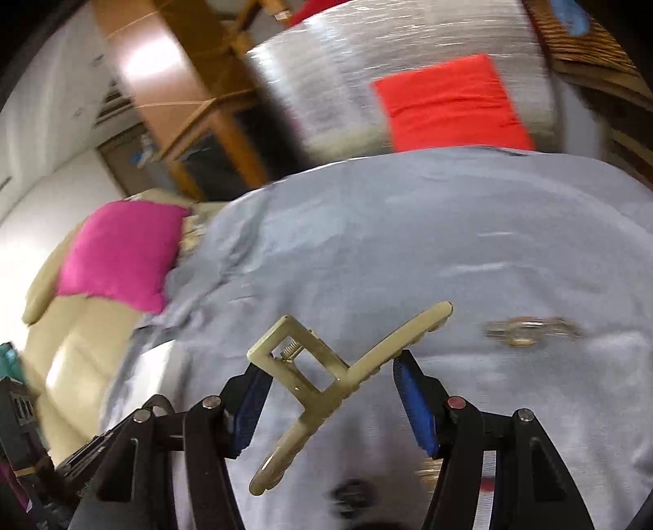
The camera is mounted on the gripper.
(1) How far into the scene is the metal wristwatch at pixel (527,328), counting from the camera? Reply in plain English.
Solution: Relative to the camera, the metal wristwatch at pixel (527,328) sits at a depth of 17.7 cm.
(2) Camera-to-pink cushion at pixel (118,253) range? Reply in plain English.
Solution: The pink cushion at pixel (118,253) is at a depth of 48.0 cm.
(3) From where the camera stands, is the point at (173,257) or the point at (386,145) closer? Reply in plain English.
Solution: Of the point at (173,257) and the point at (386,145), the lower depth value goes to the point at (173,257).
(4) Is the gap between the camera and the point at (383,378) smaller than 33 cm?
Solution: Yep.
